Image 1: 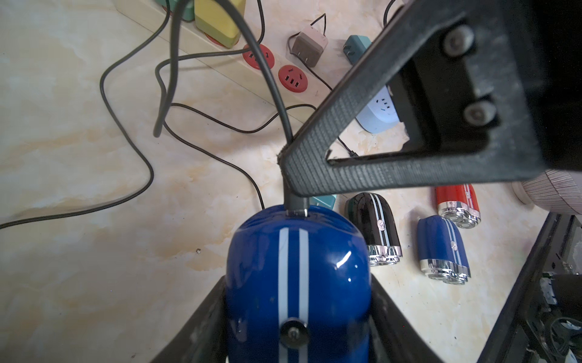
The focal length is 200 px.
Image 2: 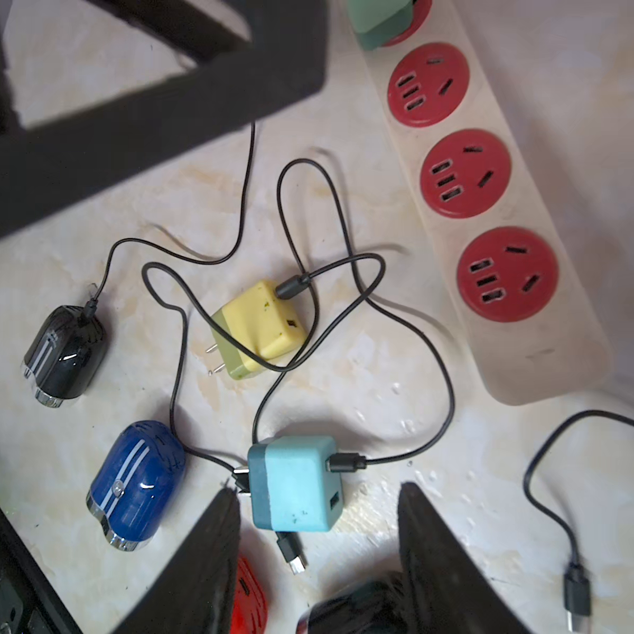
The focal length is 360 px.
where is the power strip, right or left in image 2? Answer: right
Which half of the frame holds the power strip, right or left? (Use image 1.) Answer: left
